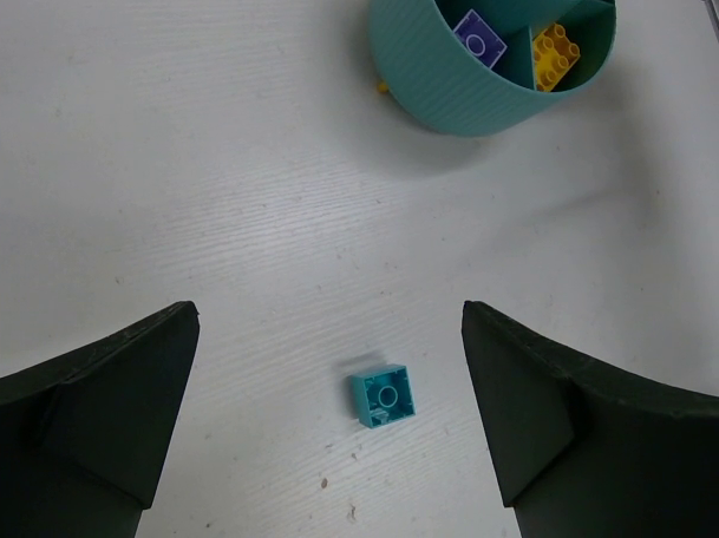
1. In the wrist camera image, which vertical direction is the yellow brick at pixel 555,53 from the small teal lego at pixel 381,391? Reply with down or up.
Up
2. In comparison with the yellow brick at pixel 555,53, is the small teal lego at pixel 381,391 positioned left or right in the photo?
Left
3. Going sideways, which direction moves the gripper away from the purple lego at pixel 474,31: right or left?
Left
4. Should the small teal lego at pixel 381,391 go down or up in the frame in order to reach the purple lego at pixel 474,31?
Up
